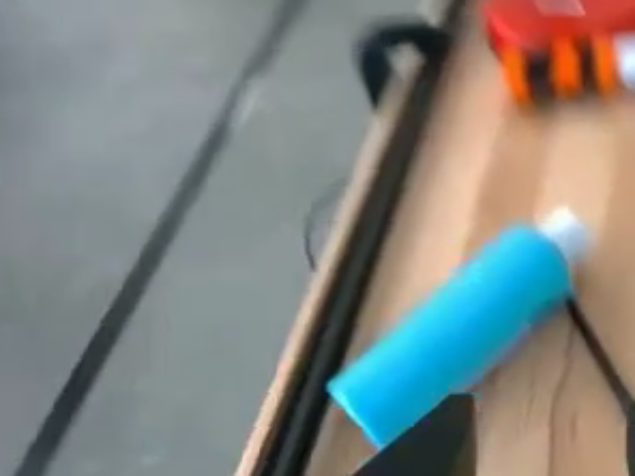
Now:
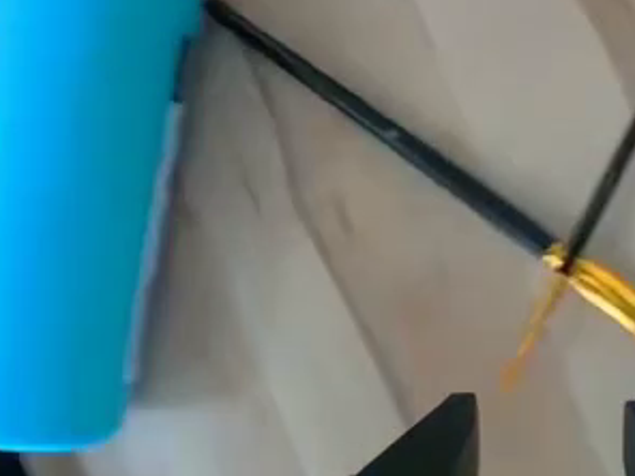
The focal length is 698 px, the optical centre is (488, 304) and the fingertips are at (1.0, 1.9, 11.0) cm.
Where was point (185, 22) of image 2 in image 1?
[555, 297]
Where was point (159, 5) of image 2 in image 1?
[553, 285]
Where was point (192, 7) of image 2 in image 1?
[562, 294]
